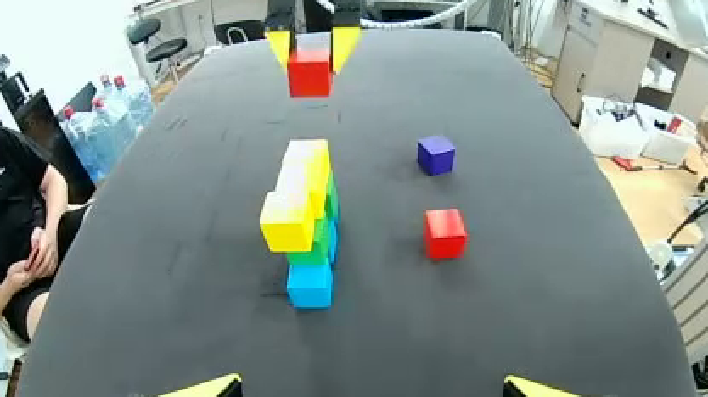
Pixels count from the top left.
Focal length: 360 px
**In a mirror-image copy of this picture, where would the green cube located at <318, 253> be relative to the red cube located at <443, 226>: right or left?**
Right.

**Suppose a haze effect is added that grows stronger toward the top of the picture; which of the purple cube located at <435, 150> or the yellow cube located at <284, 214> looks hazier?**
The purple cube.

**Splitting the image with a vertical line between the red cube located at <443, 226> and the green cube located at <318, 253>, is the red cube located at <443, 226> in the left or right part?**
Right.

**In a top-to-bottom list of what's in the photo, would the purple cube located at <435, 150> be placed ahead of the yellow cube located at <284, 214>?**
Yes.

**A robot ignoring depth compares the image sizes of the yellow cube located at <284, 214> and the purple cube located at <435, 150>. Would it overestimate or underestimate the true size of the purple cube located at <435, 150> relative to the yellow cube located at <284, 214>?**
Underestimate.

